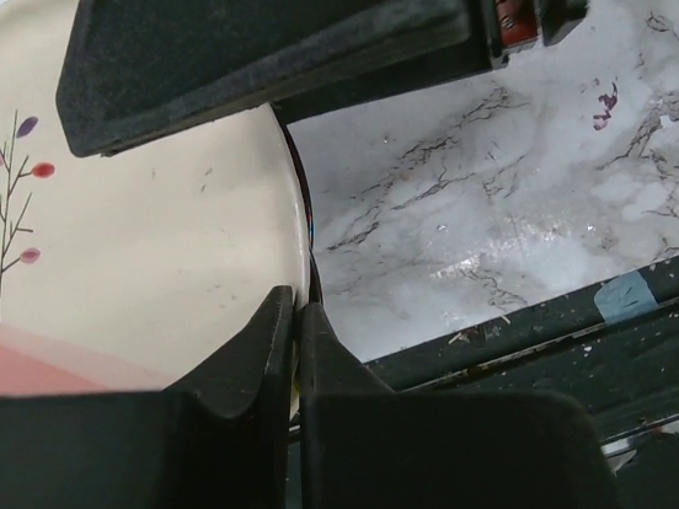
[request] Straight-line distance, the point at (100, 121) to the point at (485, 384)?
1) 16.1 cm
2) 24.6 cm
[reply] 2
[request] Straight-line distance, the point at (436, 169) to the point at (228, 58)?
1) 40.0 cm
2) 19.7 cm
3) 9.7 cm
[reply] 2
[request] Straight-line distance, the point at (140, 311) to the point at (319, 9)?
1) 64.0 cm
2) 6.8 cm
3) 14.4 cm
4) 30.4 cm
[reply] 3
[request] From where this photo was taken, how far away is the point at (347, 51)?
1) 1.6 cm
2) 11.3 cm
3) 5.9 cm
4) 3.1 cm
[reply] 3
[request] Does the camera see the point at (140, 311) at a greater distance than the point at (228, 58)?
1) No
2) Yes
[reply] 2
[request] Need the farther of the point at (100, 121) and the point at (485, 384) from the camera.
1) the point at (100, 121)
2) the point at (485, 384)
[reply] 2
